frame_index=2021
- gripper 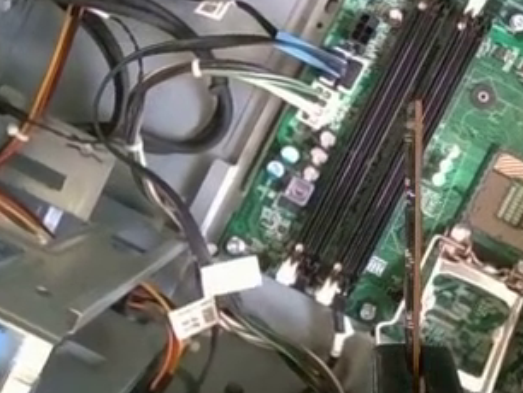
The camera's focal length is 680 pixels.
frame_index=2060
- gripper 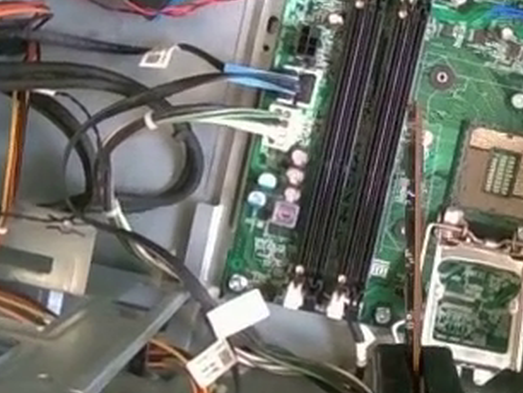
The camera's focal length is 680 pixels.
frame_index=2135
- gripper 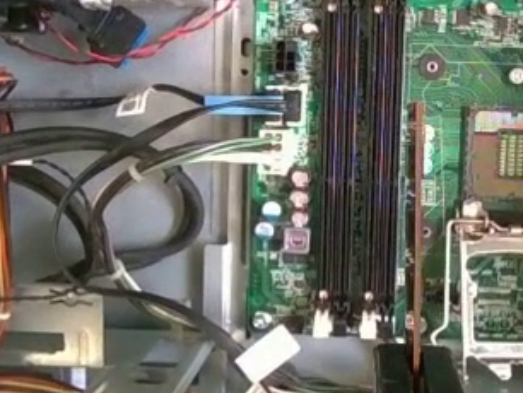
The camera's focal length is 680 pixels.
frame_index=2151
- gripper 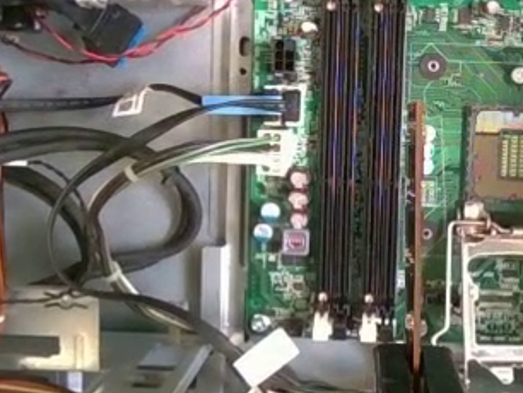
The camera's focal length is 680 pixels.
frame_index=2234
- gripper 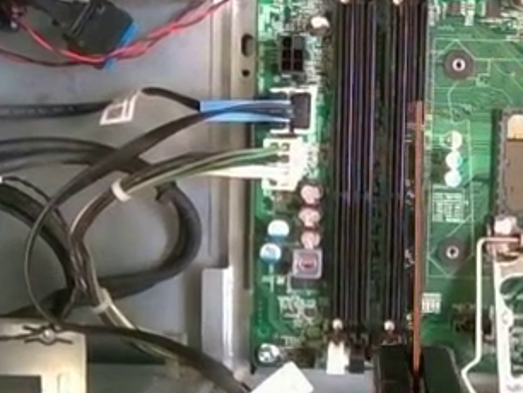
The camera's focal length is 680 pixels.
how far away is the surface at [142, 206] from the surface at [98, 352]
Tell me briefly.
Looks like 6.4 centimetres.
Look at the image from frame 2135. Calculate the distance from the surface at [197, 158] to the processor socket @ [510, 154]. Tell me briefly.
Roughly 13.9 centimetres in a straight line.
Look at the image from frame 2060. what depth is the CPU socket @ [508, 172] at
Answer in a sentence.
It's 31.0 centimetres away.
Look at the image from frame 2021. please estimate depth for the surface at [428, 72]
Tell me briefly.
Maybe 30.6 centimetres.
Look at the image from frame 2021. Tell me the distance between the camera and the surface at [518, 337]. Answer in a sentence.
That's 32.1 centimetres.
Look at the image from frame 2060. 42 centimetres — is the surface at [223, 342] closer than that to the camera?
Yes.
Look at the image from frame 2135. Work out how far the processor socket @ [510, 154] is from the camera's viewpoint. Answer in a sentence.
It's roughly 29.2 centimetres from the lens.
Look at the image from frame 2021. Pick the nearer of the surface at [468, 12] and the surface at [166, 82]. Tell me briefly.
Looks like the surface at [468, 12].
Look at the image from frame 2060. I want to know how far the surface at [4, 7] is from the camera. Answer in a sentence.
The depth is 29.2 centimetres.
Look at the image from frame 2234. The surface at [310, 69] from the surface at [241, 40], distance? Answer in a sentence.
I get 3.4 centimetres.
